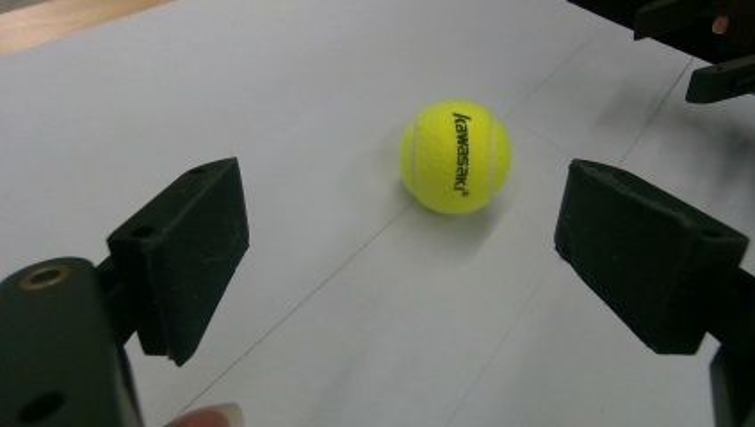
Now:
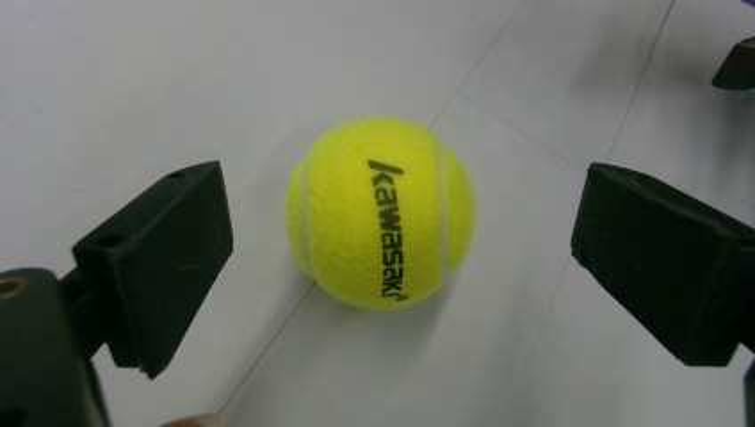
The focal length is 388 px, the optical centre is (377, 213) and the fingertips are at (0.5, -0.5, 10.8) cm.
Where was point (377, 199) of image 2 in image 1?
[456, 129]
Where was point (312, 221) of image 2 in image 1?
[420, 143]
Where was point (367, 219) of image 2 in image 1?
[451, 139]
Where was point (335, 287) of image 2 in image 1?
[427, 182]
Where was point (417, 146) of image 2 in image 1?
[479, 110]
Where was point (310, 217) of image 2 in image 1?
[419, 141]
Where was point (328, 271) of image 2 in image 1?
[425, 170]
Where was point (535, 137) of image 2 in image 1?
[562, 148]
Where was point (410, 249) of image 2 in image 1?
[472, 157]
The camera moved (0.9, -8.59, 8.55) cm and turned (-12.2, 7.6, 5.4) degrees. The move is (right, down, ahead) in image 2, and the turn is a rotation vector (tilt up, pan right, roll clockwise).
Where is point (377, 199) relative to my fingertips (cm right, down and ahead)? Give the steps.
Same point in image 1: (456, 129)
Lens distortion: small
Without the rotation = (456, 129) rotated by (12.2, -7.6, -5.4) degrees = (395, 34)
Disparity in y = 34 - 199 = -165 px
Pixels from centre = 34 - 213 = -179 px
Depth = (focal length × move down - pixels from centre × move ahead) / disparity = (388 × (-8.59) - (-179) × 8.55) / (-165) = (-3332.92 - (-1530.45)) / (-165) = -1802.47 / (-165) = 10.9 cm
Right of the camera = (x - centre x) × depth / focal length = (377 - 377) × 10.9 / 388 = 0.0 cm
Down from the camera = (y - centre y) × depth / focal length = (199 - 213) × 10.9 / 388 = -0.4 cm
From the fingertips = (right, down, depth) - fingertips = (0.0, -0.4, 10.9) - (0.5, -0.5, 10.8) = (-0.5, 0.1, 0.1) cm
Would closing now pinch that exact spot? yes
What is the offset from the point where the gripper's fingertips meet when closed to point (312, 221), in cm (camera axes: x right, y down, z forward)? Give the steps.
Same point in image 1: (420, 143)
Lens distortion: small
Without the rotation = (420, 143) rotated by (12.2, -7.6, -5.4) degrees = (358, 52)
Disparity in y = 52 - 221 = -169 px
Pixels from centre = 52 - 213 = -161 px
Depth = (focal length × move down - pixels from centre × move ahead) / disparity = (388 × (-8.59) - (-161) × 8.55) / (-169) = (-3332.92 - (-1376.55)) / (-169) = -1956.37 / (-169) = 11.6 cm
Right of the camera = (x - centre x) × depth / focal length = (312 - 377) × 11.6 / 388 = -1.9 cm
Down from the camera = (y - centre y) × depth / focal length = (221 - 213) × 11.6 / 388 = 0.2 cm
From the fingertips = (right, down, depth) - fingertips = (-1.9, 0.2, 11.6) - (0.5, -0.5, 10.8) = (-2.4, 0.7, 0.8) cm
Would closing now pinch that exact spot? maybe
